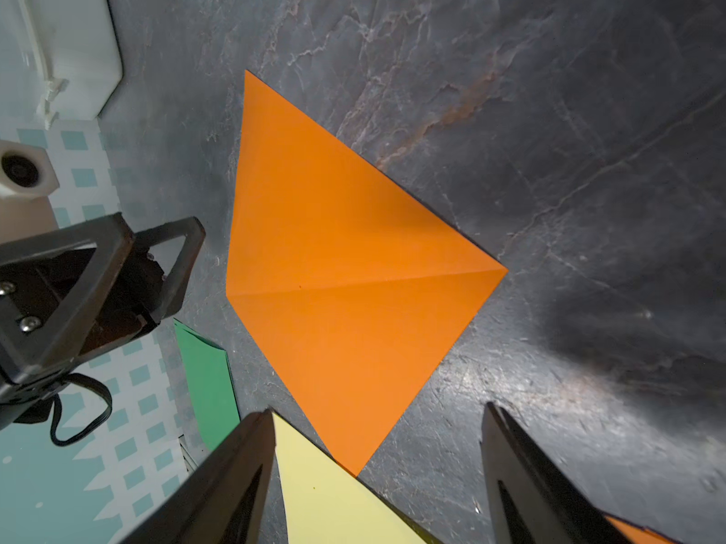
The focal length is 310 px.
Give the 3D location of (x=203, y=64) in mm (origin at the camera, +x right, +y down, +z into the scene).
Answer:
(-121, -147, 230)

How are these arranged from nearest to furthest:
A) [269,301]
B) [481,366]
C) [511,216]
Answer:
[511,216], [481,366], [269,301]

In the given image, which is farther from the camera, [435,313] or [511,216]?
[435,313]

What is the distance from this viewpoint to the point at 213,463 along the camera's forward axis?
2.69 inches

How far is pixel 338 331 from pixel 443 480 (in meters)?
0.092

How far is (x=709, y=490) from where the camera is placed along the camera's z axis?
86mm

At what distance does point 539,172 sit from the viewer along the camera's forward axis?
9.6 centimetres

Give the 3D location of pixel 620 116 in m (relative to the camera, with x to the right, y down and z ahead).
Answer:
(0.070, -0.039, 0.079)

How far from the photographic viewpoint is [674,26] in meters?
0.069

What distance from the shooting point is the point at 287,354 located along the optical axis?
9.55 inches

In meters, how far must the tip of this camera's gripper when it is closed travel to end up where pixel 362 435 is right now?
0.113

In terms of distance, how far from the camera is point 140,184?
16.95 inches

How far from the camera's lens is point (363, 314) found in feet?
0.558

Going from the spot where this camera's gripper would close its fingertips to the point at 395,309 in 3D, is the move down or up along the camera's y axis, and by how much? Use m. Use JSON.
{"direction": "up", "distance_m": 0.031}

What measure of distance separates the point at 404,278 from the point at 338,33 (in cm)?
10.9

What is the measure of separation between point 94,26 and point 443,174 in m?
0.445

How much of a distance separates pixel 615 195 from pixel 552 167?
0.061 feet

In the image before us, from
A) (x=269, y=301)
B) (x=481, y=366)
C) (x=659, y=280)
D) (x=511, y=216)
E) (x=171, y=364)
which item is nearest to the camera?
(x=659, y=280)

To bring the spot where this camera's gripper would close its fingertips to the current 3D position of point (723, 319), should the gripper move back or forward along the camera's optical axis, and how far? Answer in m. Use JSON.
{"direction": "back", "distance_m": 0.021}

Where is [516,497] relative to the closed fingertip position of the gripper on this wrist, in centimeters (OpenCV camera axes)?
(3.2, 0.0, -2.6)

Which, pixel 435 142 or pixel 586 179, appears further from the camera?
pixel 435 142

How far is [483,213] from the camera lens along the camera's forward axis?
0.111 m

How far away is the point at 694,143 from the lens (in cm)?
7.1

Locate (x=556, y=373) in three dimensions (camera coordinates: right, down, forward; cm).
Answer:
(6.9, 3.3, 10.7)

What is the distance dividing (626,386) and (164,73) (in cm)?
38.9

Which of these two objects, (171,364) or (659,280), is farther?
(171,364)

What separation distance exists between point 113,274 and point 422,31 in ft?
0.624
